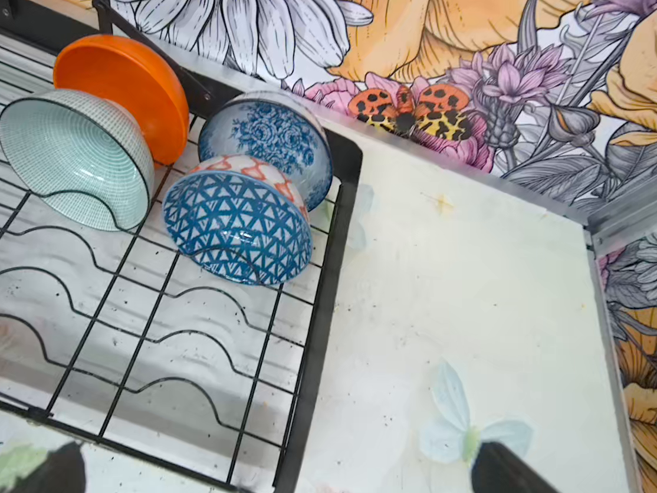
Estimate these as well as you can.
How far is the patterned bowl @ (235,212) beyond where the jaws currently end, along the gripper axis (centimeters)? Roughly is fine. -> About 26 cm, forward only.
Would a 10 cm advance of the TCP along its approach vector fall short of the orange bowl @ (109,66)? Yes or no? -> yes
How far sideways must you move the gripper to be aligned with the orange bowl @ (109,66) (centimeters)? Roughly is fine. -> Approximately 13 cm left.
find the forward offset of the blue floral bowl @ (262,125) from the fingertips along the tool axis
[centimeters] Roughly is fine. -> Estimated 31 cm.
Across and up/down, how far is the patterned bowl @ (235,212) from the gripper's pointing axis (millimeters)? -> Move 36 mm left and 48 mm down.
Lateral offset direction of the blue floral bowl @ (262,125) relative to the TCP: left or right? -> Left!
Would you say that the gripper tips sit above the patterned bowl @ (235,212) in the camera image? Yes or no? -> No.
